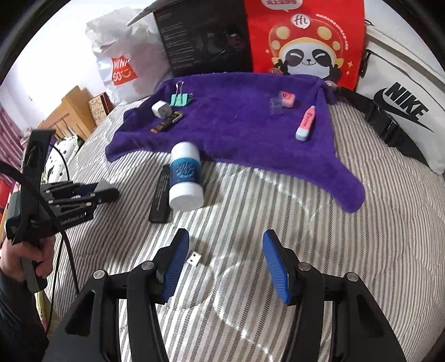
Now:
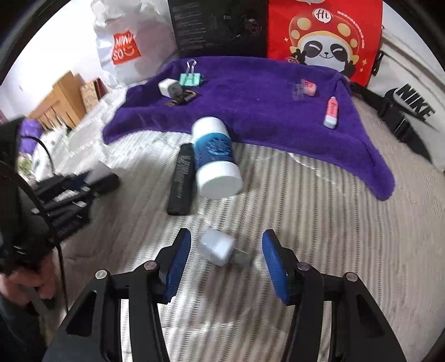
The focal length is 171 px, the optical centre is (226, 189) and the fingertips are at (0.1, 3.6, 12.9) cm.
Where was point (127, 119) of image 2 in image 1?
[124, 142]
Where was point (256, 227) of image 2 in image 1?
[214, 235]
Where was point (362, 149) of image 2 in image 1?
[323, 164]
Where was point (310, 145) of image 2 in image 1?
[271, 162]
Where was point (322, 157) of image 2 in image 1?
[286, 171]
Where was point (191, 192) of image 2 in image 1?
[168, 205]
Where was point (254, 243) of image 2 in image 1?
[211, 249]
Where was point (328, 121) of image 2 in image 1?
[299, 134]
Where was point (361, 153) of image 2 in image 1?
[322, 168]
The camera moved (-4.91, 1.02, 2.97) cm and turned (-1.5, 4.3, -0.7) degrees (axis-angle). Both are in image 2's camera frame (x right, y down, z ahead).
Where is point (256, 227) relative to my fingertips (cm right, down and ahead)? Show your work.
Match in image 1: (214, 235)
Lens distortion: small
Without the rotation = (214, 235) rotated by (1.5, -4.3, 0.7) degrees = (201, 230)
Disparity in x = 201 - 256 = -55 px
Pixels from centre = 201 - 226 = -25 px
Depth = (focal length · move right - pixels from centre · move ahead) / disparity = (171 · (-4.91) - (-25) · 2.97) / (-55) = (-839.61 - (-74.25)) / (-55) = -765.36 / (-55) = 13.9 cm
Right of the camera = (x - centre x) · depth / focal length = (256 - 226) · 13.9 / 171 = 2.4 cm
Down from the camera = (y - centre y) · depth / focal length = (227 - 189) · 13.9 / 171 = 3.1 cm
From the fingertips = (right, down, depth) - fingertips = (2.4, 3.1, 13.9) - (0.1, 3.6, 12.9) = (2.3, -0.5, 1.0) cm
Would the fingertips close on that exact spot? maybe
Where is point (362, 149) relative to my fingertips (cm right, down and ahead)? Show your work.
Match in image 1: (323, 164)
Lens distortion: too large to triangulate
Estimated depth ≈ 12.5 cm
Right of the camera ≈ 13.4 cm
Down from the camera ≈ -3.9 cm
From the fingertips = (right, down, depth) - fingertips = (13.4, -3.9, 12.5) - (0.1, 3.6, 12.9) = (13.3, -7.5, -0.4) cm
Would the fingertips close on that exact spot? no
